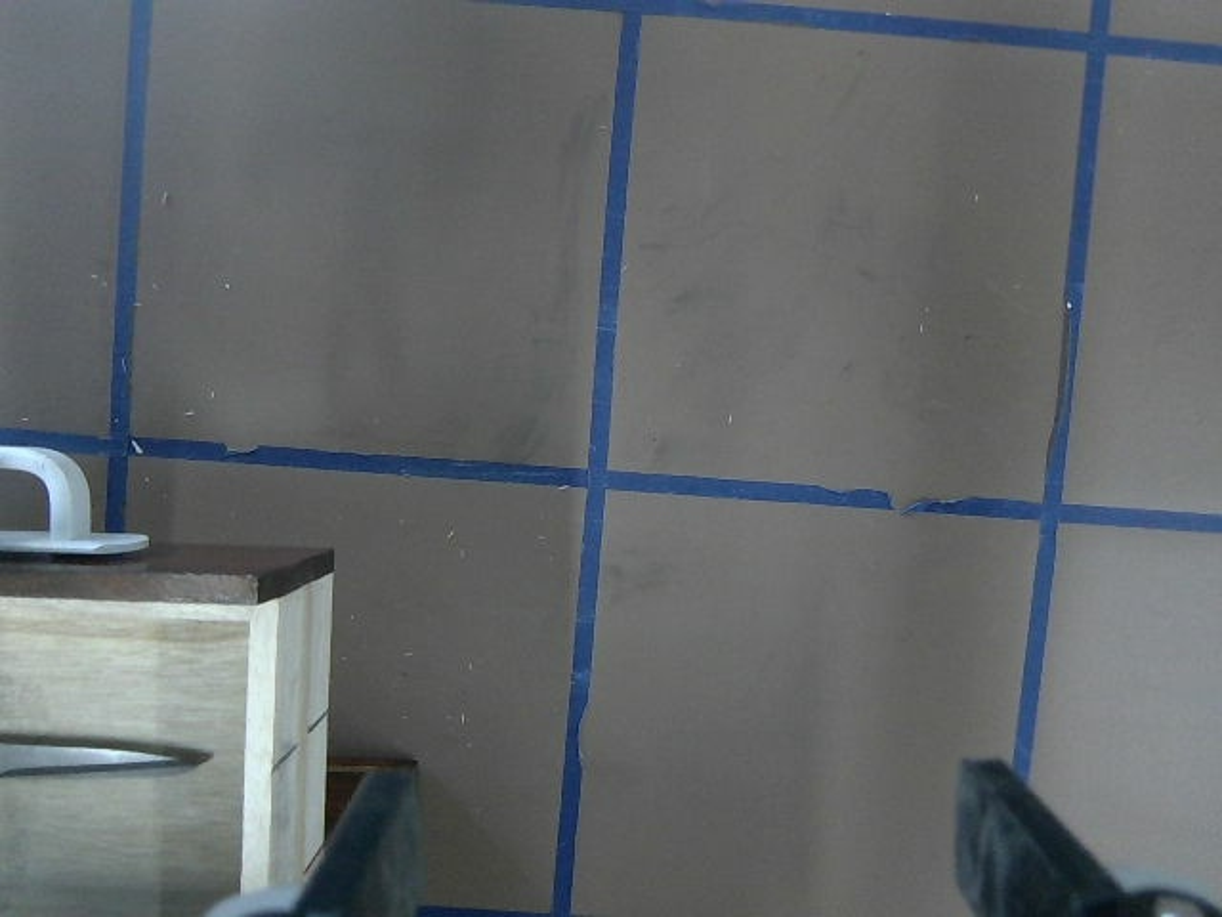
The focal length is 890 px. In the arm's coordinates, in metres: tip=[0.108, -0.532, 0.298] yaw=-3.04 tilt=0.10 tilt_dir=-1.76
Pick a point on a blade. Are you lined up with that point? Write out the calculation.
Blade: at (96, 759)
Where the gripper would land: (627, 567)
Gap right in the image ≈ -0.208 m
Gap up in the image ≈ -0.053 m
Image right, in the arm's axes = (cos(yaw), sin(yaw)) = (cos(-3.04), sin(-3.04)) = (-0.995, -0.101)
Image up, in the arm's axes = (-sin(yaw), cos(yaw)) = (0.101, -0.995)
Move = gap right × image right + gap up × image up = -0.208 × (-0.995, -0.101) + (-0.053) × (0.101, -0.995) = (0.202, 0.074) m
New position = tip + move = (0.108, -0.532) + (0.202, 0.074) = (0.310, -0.458) m
Length of the move = √(0.202² + 0.074²) = 0.215 m
Lined up (within 0.02 m)? 0.215 ≥ 0.02, so no
